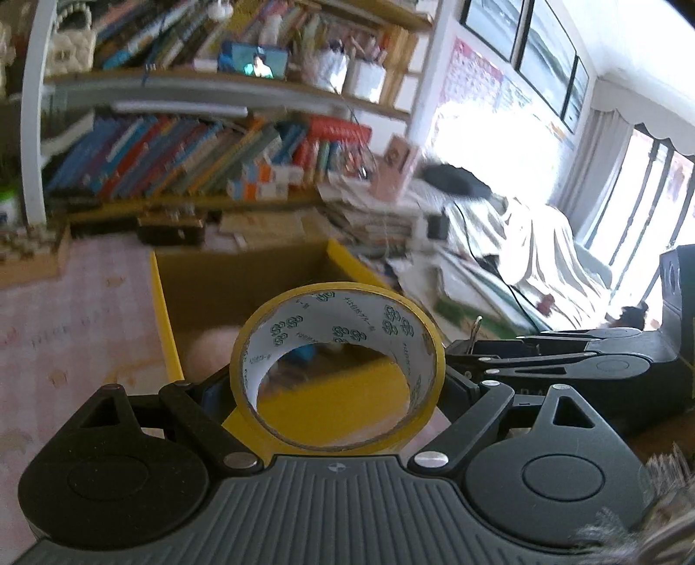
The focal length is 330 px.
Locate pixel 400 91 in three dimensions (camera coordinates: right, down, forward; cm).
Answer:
(19.4, -59.7, 83.6)

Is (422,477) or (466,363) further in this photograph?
(466,363)

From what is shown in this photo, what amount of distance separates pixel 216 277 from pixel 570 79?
118.26 inches

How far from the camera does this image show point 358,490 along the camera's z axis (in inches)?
2.02

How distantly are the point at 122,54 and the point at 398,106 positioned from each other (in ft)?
2.497

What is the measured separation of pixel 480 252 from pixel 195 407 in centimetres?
147.5

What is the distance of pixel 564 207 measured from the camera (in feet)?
9.526

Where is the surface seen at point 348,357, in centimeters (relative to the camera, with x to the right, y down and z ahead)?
(1.7, 8.9, 42.2)

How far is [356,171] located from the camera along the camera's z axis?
864 mm

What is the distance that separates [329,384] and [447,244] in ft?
2.103

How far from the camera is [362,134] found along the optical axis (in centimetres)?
89.6

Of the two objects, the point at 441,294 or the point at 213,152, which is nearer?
the point at 441,294

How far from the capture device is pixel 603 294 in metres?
2.215

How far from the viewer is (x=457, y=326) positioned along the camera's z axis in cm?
53.0

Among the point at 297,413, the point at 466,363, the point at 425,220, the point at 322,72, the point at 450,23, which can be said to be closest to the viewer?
the point at 466,363

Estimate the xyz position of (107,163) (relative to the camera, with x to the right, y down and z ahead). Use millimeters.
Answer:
(-488, -268, 530)

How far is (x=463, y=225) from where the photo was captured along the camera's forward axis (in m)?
1.332

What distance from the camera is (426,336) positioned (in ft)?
0.426

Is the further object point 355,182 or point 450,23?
point 450,23

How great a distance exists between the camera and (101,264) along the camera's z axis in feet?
1.501

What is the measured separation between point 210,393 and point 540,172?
9.619ft

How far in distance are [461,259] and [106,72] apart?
0.871m

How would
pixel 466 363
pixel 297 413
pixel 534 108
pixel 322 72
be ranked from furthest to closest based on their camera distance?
pixel 534 108 → pixel 322 72 → pixel 297 413 → pixel 466 363
